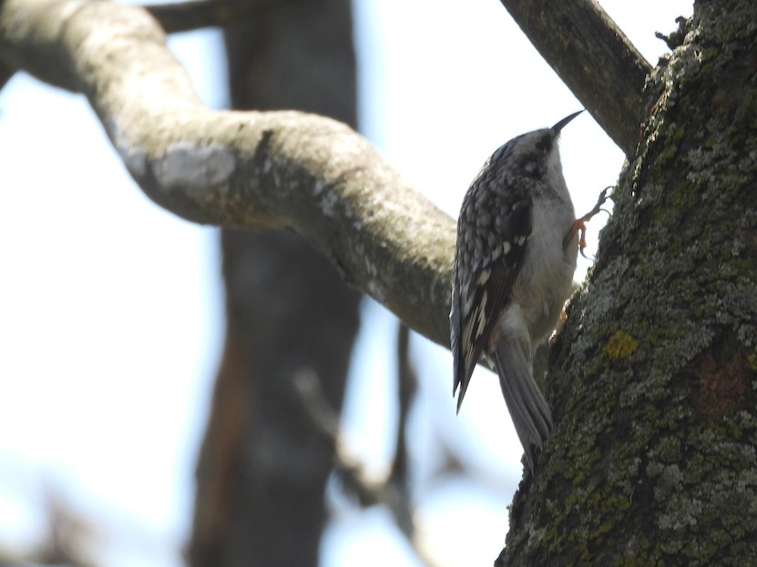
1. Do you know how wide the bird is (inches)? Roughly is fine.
2 in
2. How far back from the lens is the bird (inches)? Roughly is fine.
28 in
